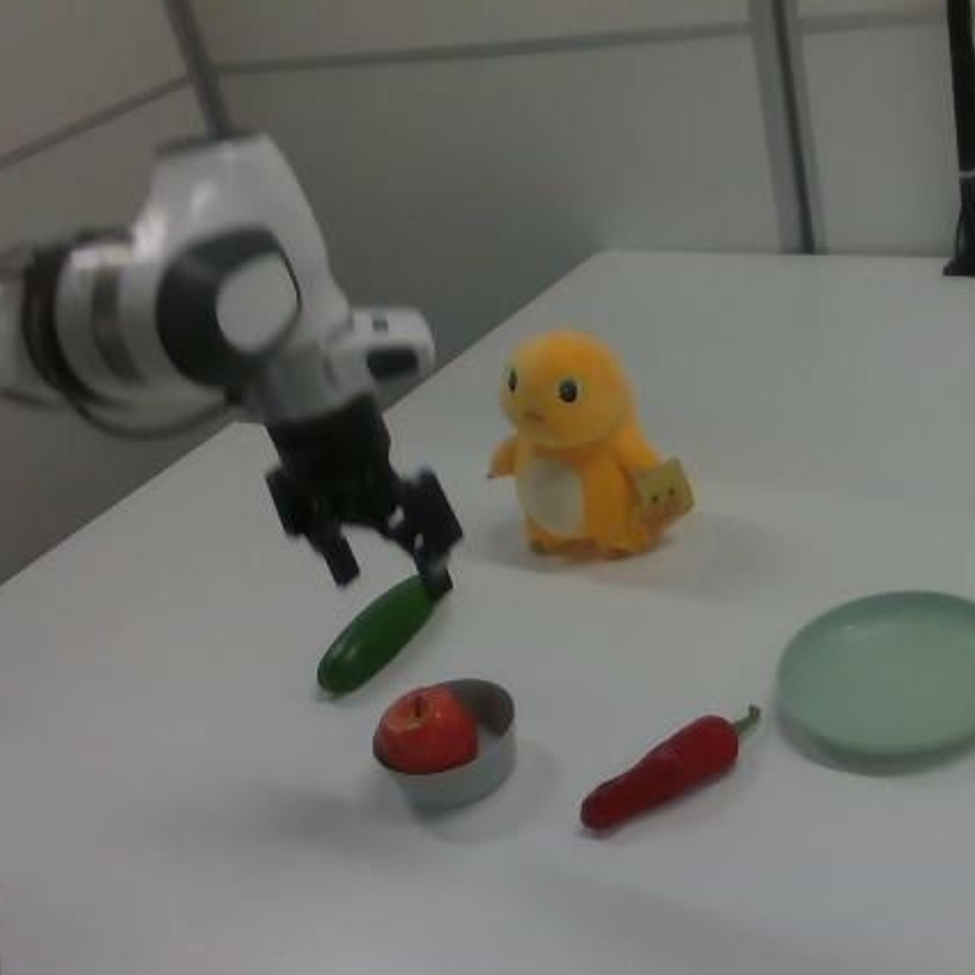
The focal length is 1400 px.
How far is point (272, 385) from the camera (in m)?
0.892
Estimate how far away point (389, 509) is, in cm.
97.1
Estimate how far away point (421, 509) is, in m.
0.948
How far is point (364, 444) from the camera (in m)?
0.941
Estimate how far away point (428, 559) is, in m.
0.983
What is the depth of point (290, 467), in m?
0.944
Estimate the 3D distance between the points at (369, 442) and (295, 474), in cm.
5.5
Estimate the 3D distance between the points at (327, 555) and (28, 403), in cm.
24.7
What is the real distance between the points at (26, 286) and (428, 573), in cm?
32.1
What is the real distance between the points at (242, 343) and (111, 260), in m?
0.085
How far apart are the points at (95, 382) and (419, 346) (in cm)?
20.3
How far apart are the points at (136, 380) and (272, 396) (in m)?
0.111
